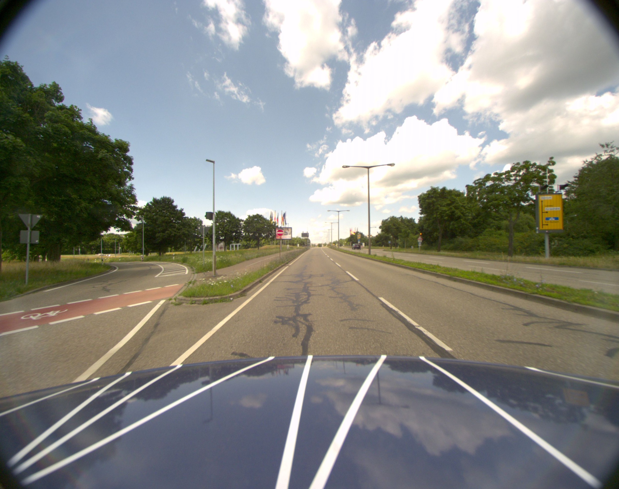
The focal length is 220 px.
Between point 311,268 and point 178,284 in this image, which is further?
point 311,268

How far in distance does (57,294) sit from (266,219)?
68.4 meters

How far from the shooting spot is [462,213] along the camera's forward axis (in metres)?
29.8

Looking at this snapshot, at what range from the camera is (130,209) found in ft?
78.8

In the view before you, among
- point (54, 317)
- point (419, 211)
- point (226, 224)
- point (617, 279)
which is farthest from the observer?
point (226, 224)

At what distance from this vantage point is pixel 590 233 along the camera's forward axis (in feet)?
69.2

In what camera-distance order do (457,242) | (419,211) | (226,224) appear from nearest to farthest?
(419,211) → (457,242) → (226,224)

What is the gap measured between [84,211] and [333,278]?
2321cm

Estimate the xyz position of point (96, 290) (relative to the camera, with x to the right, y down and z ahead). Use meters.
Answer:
(-9.82, 2.00, 9.98)

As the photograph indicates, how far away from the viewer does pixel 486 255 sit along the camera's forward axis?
2499 cm

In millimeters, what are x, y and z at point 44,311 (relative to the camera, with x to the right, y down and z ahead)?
(-8196, 1984, 6685)

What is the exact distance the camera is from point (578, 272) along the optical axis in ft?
44.7

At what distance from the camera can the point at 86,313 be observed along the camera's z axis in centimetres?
618

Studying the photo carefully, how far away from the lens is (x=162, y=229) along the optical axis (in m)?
48.9

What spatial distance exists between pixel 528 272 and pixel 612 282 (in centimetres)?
336

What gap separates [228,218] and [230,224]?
93.3 inches

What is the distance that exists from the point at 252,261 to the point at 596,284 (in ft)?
68.0

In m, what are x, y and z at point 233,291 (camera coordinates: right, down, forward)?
(-2.45, 1.42, 6.93)

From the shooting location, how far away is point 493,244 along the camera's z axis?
99.0ft

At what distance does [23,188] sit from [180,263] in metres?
16.7

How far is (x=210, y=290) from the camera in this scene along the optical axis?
23.6 feet

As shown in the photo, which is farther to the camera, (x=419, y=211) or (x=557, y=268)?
(x=419, y=211)
